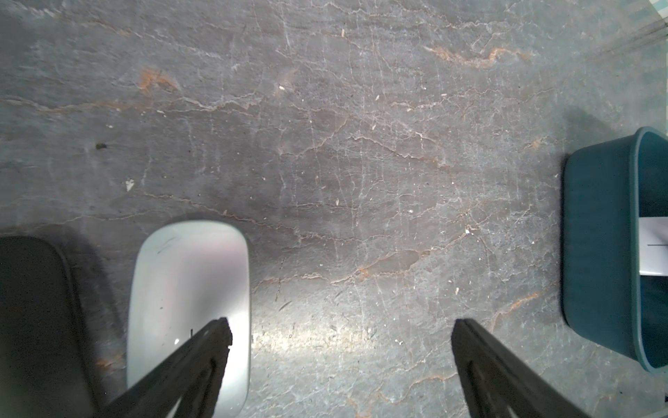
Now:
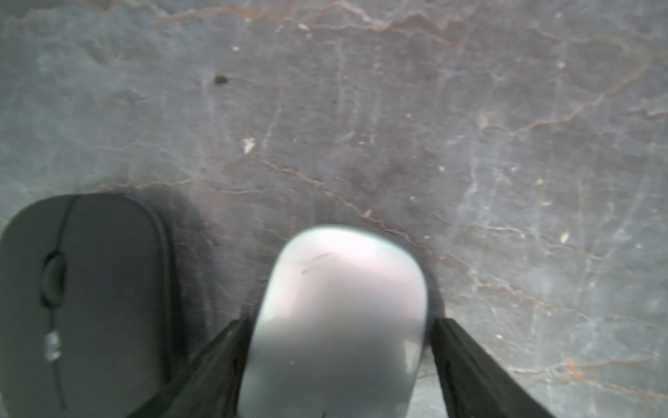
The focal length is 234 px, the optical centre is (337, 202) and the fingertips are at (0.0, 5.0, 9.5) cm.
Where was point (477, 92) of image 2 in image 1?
[273, 137]
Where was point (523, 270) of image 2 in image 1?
[322, 224]
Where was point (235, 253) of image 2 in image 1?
[128, 261]
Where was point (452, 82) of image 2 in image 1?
[258, 134]
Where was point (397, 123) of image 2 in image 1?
[232, 158]
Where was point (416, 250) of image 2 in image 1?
[260, 227]
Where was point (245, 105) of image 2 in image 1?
[123, 160]
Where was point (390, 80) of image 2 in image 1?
[223, 136]
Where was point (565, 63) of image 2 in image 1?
[312, 120]
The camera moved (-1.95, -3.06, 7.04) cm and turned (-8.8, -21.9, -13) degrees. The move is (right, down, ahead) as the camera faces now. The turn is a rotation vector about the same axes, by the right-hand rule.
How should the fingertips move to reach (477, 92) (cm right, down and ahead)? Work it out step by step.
Same point in image 1: (273, 137)
Lens distortion: small
Corrected for the turn = (273, 137) rotated by (8.8, 21.9, 13) degrees = (384, 95)
Shift in x = 384 − 477 = -93 px
Pixels from centre = 384 − 337 = 47 px
Depth = (focal length × move right − pixels from centre × move ahead) / shift = (234 × (-1.95) − 47 × 7.04) / (-93) = (-456.3 − 330.88) / (-93) = -787.18 / (-93) = 8.5 cm
Right of the camera ≈ 5.1 cm
Down from the camera ≈ -3.7 cm
From the fingertips = (right, down, depth) − fingertips = (5.1, -3.7, 8.5) − (0.0, 5.0, 9.5) = (5.1, -8.7, -1.0) cm
Would closing now pinch that exact spot? no
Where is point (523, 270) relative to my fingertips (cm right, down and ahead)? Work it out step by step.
Same point in image 1: (322, 224)
Lens distortion: small
Corrected for the turn = (322, 224) rotated by (8.8, 21.9, 13) degrees = (413, 194)
Shift in x = 413 − 523 = -110 px
Pixels from centre = 413 − 337 = 76 px
Depth = (focal length × move right − pixels from centre × move ahead) / shift = (234 × (-1.95) − 76 × 7.04) / (-110) = (-456.3 − 535.04) / (-110) = -991.34 / (-110) = 9.0 cm
Right of the camera = (x − centre x) × depth / focal length = (523 − 337) × 9.0 / 234 = 7.2 cm
Down from the camera = (y − centre y) × depth / focal length = (270 − 202) × 9.0 / 234 = 2.6 cm
From the fingertips = (right, down, depth) − fingertips = (7.2, 2.6, 9.0) − (0.0, 5.0, 9.5) = (7.2, -2.4, -0.5) cm
Would closing now pinch that exact spot? no
